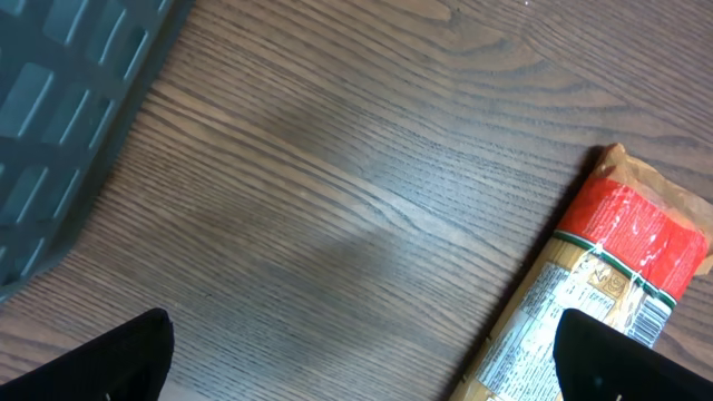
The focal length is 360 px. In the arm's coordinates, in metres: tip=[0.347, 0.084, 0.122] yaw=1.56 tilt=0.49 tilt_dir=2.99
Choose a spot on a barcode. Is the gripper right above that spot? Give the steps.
Barcode: at (654, 312)
Spot straight below the gripper: (340, 260)
Error right in the picture: about 0.181 m
Error up in the picture: about -0.026 m
Picture right, in the arm's axes = (cos(yaw), sin(yaw)) = (cos(1.56), sin(1.56)) = (0.011, 1.000)
Picture up, in the arm's axes = (-sin(yaw), cos(yaw)) = (-1.000, 0.011)
Move = error right * picture right + error up * picture up = 0.181 * (0.011, 1.000) + (-0.026) * (-1.000, 0.011) = (0.028, 0.181) m
Target = tip + move = (0.347, 0.084) + (0.028, 0.181) = (0.375, 0.265) m
Length of the move = sqrt(0.028^2 + 0.181^2) = 0.183 m
Lined up (within 0.02 m)? 0.183 >= 0.02, so no
